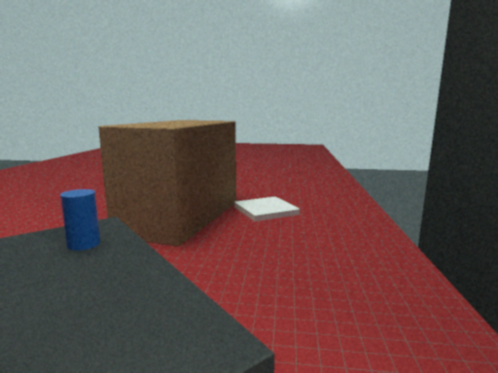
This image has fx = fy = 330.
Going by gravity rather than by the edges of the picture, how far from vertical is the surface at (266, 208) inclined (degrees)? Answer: approx. 89°
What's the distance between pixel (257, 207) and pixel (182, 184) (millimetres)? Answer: approx. 107 millimeters
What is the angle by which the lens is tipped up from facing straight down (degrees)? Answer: approx. 76°
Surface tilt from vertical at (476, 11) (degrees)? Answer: approx. 0°
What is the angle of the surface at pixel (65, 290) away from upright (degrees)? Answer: approx. 90°
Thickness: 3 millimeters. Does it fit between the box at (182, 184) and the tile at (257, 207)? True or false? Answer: true
